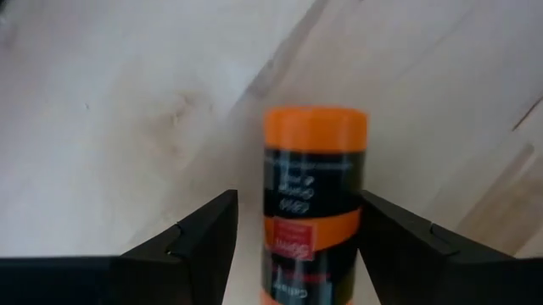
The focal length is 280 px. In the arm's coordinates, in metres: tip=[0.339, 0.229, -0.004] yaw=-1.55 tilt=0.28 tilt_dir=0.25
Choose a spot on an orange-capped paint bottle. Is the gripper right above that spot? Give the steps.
Orange-capped paint bottle: at (315, 203)
Spot straight below the gripper: (298, 203)
Gap right in the image ≈ 0.004 m
Gap up in the image ≈ 0.009 m
Image right, in the arm's axes = (cos(yaw), sin(yaw)) = (cos(-1.55), sin(-1.55)) = (0.021, -1.000)
Image up, in the arm's axes = (-sin(yaw), cos(yaw)) = (1.000, 0.021)
Move = gap right × image right + gap up × image up = 0.004 × (0.021, -1.000) + 0.009 × (1.000, 0.021) = (0.009, -0.004) m
Goal = tip + move = (0.339, 0.229) + (0.009, -0.004) = (0.348, 0.225) m
Length of the move = √(0.009² + (-0.004)²) = 0.010 m
Lined up (within 0.02 m)? 0.010 < 0.02, so yes
